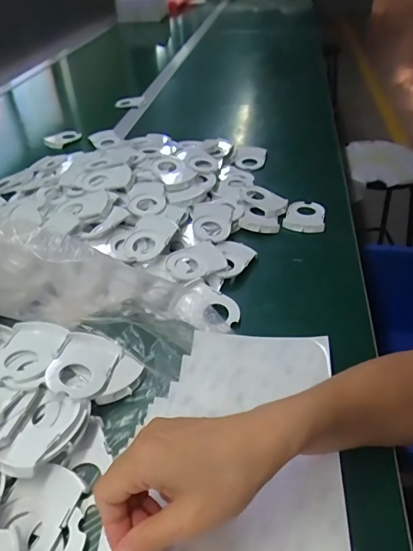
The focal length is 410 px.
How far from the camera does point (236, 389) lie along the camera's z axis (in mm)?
380

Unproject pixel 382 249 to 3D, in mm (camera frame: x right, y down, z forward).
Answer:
(421, -63, 979)

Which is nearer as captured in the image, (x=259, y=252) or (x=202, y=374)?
(x=202, y=374)

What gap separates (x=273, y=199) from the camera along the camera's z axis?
2.069 ft

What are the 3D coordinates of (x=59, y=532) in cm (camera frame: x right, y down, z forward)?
(-10.9, 19.1, 30.5)

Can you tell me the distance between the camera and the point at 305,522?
0.30m

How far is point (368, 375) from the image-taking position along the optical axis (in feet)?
1.06

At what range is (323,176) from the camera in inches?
48.03

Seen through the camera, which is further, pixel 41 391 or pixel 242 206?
pixel 242 206

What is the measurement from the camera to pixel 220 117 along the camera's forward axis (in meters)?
1.11

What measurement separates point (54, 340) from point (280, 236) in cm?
33.2

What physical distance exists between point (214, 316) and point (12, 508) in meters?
0.24

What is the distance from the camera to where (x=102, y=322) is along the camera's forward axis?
1.422ft

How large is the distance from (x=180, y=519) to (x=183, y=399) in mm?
148

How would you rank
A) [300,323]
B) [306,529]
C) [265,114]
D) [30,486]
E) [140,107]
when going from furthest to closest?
[265,114] > [140,107] > [300,323] > [30,486] > [306,529]

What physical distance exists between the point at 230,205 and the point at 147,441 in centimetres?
41.8

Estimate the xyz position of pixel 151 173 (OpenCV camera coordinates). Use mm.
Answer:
(-85, -157, 633)

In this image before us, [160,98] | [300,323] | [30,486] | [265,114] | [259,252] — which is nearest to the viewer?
[30,486]

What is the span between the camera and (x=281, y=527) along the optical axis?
0.29 m

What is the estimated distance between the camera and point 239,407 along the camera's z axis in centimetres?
36.7

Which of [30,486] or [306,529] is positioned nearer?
[306,529]

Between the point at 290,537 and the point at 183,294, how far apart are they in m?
0.24

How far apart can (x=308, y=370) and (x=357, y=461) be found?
86mm
